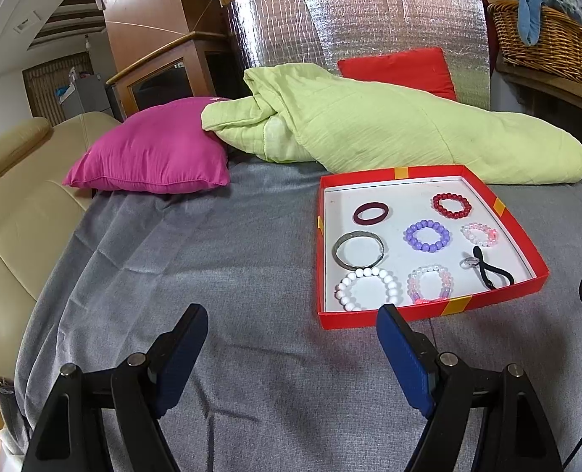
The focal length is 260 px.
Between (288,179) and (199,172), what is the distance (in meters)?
0.175

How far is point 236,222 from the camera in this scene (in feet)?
1.439

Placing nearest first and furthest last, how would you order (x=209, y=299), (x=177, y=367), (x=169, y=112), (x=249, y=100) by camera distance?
(x=177, y=367) < (x=209, y=299) < (x=249, y=100) < (x=169, y=112)

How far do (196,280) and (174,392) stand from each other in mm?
279

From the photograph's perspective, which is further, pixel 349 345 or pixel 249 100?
pixel 249 100

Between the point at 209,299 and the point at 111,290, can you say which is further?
the point at 111,290

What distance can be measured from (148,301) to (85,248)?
0.267m

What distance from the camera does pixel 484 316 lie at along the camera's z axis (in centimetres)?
19.6

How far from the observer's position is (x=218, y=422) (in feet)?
0.586

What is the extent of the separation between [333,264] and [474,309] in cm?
17.1

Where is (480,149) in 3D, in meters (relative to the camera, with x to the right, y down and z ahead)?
(0.340, -0.156, 0.352)

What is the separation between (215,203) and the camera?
1.697ft

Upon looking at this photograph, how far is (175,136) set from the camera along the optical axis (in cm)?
47.5

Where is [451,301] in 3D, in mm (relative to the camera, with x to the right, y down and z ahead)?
(146, 60, 198)

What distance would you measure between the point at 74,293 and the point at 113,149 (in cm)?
30.4

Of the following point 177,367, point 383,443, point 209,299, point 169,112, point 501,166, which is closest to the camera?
point 177,367

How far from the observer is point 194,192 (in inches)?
21.72

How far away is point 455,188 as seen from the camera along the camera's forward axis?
1.182 ft

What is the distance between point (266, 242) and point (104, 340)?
284mm

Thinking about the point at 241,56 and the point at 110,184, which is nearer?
the point at 110,184

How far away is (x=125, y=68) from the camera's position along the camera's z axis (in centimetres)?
69.4

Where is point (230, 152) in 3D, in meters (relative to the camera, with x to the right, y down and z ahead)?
(-0.130, -0.183, 0.532)

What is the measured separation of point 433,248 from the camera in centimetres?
27.2
